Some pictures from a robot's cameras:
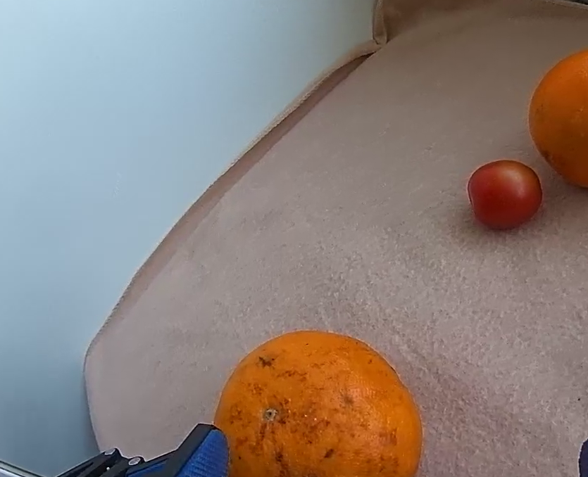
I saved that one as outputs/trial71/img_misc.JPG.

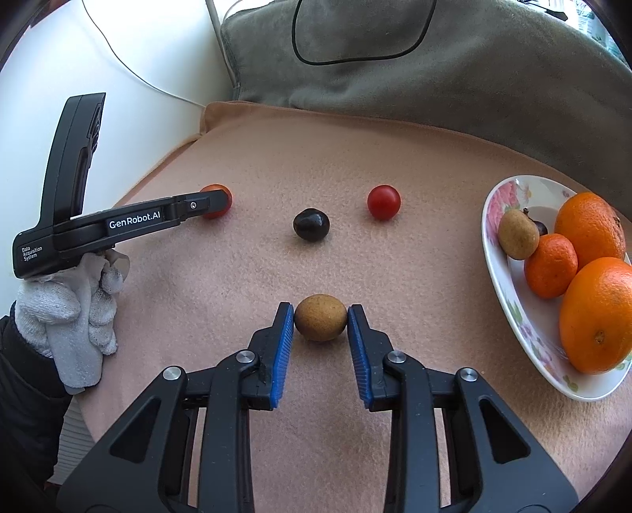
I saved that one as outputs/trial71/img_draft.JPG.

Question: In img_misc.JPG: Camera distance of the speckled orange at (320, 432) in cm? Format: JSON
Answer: {"answer_cm": 11.0}

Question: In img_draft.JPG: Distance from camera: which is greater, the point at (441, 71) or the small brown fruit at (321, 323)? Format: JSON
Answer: {"answer": "point at (441, 71)"}

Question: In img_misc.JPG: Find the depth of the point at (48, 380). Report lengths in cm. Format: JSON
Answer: {"answer_cm": 31.3}

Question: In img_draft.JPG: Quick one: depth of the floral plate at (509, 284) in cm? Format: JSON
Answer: {"answer_cm": 10.7}

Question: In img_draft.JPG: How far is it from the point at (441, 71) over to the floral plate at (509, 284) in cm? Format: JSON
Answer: {"answer_cm": 20.6}

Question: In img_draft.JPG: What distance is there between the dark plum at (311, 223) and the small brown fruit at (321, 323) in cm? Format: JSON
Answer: {"answer_cm": 7.5}

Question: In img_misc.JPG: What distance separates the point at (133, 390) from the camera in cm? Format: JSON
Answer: {"answer_cm": 24.9}

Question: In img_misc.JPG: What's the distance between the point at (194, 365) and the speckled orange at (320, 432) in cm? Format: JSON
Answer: {"answer_cm": 13.2}

